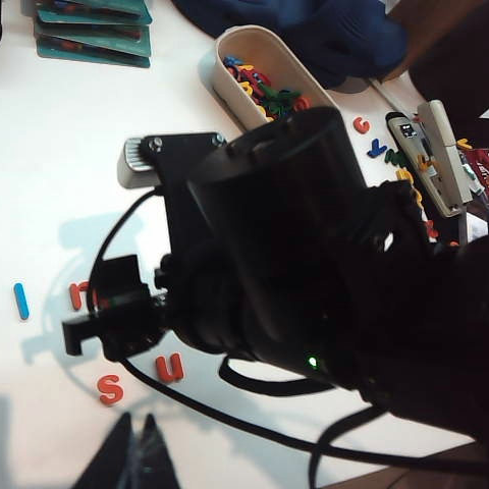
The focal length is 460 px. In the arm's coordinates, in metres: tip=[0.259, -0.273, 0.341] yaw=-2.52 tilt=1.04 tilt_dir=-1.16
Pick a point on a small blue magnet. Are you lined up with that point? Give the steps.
Small blue magnet: pixel (20, 295)
Going straight down, the gripper lands at: (29, 475)
Gap right in the picture ≈ -0.032 m
Gap up in the picture ≈ 0.136 m
Picture right, in the arm's axes = (cos(yaw), sin(yaw)) = (cos(-2.52), sin(-2.52)) = (-0.813, -0.582)
Picture up, in the arm's axes = (-sin(yaw), cos(yaw)) = (0.582, -0.813)
Move = gap right × picture right + gap up × picture up = -0.032 × (-0.813, -0.582) + 0.136 × (0.582, -0.813) = (0.105, -0.092) m
Goal = tip + move = (0.259, -0.273) + (0.105, -0.092) = (0.364, -0.365) m
Length of the move = √(0.105² + (-0.092)²) = 0.140 m
Lined up (within 0.02 m)? 0.140 ≥ 0.02, so no
